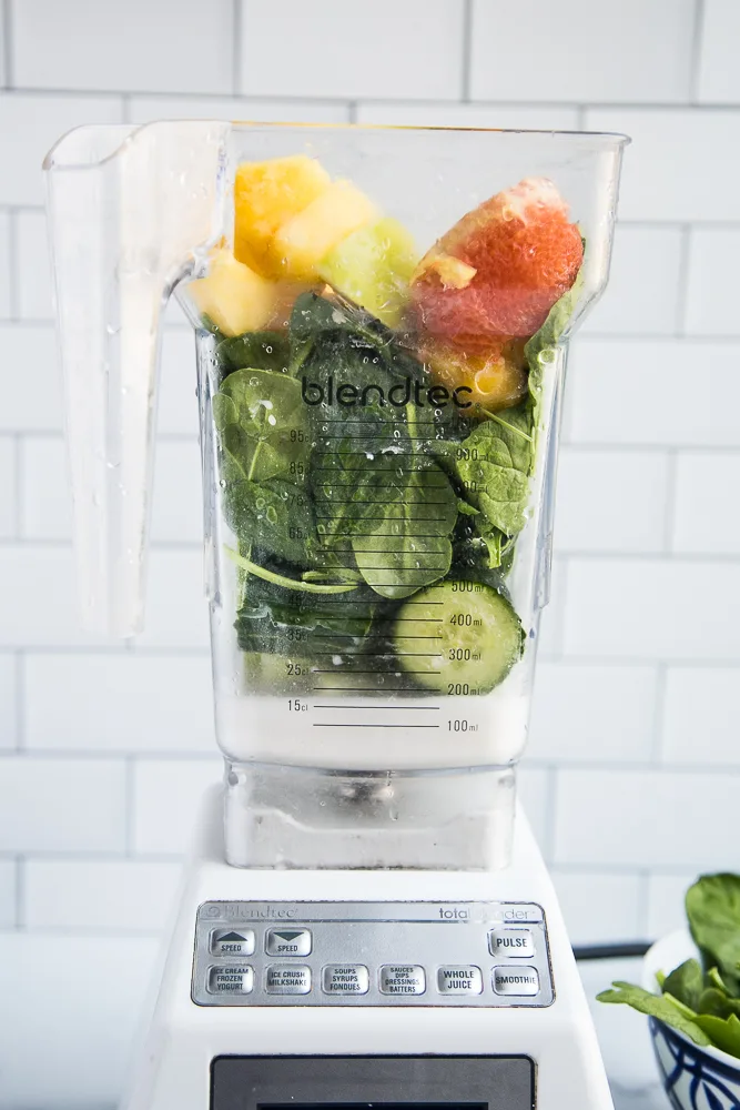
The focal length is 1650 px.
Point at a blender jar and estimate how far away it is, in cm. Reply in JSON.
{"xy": [341, 450], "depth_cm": 52.7}
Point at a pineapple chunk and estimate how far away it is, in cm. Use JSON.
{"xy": [271, 203], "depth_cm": 50.3}
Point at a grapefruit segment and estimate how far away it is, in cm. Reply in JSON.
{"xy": [502, 266], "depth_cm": 50.5}
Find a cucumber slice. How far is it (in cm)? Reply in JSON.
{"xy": [458, 637], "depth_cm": 53.4}
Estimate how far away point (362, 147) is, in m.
0.507
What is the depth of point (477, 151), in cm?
50.7
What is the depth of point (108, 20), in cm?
71.1
